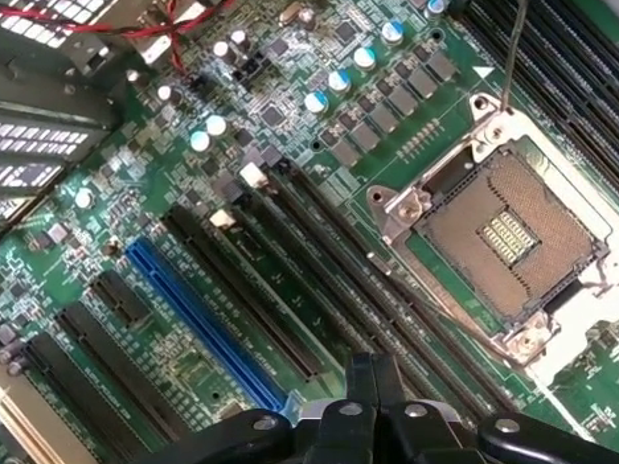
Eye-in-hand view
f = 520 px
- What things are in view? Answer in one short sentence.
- A green circuit board with a processor socket, black, blue and beige slots, small round capacitors, red and black wires, part of a metal case and a black gripper are in view.
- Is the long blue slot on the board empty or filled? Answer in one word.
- Empty
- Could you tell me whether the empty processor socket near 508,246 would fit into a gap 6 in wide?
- yes
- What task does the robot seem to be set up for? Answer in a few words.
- Working on a computer motherboard
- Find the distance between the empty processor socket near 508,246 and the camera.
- 8.3 in
